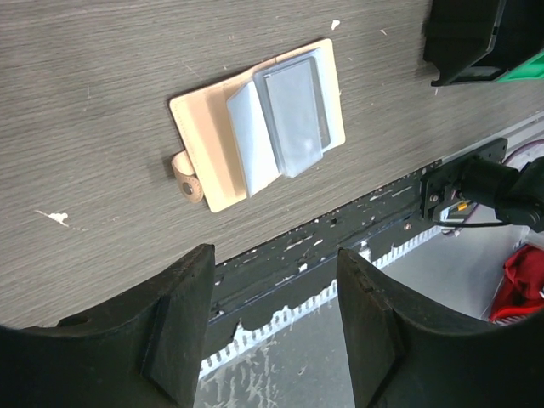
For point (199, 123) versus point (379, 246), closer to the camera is point (199, 123).
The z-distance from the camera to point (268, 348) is 43.8 cm.
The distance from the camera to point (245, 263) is 37.6 cm.
